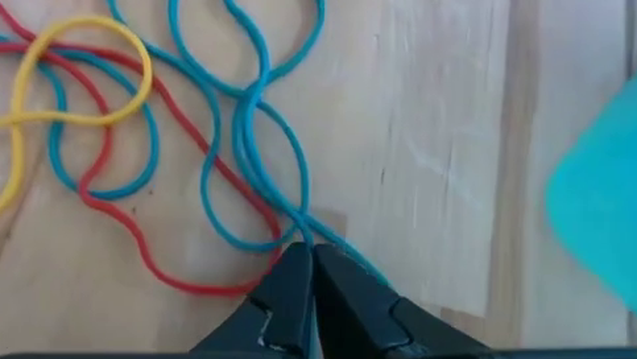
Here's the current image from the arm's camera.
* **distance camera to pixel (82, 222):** 10.9 cm
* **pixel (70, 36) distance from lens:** 12.2 cm
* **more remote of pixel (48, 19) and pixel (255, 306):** Pixel (48, 19)
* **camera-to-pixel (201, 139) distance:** 12.1 cm
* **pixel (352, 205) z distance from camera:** 12.5 cm
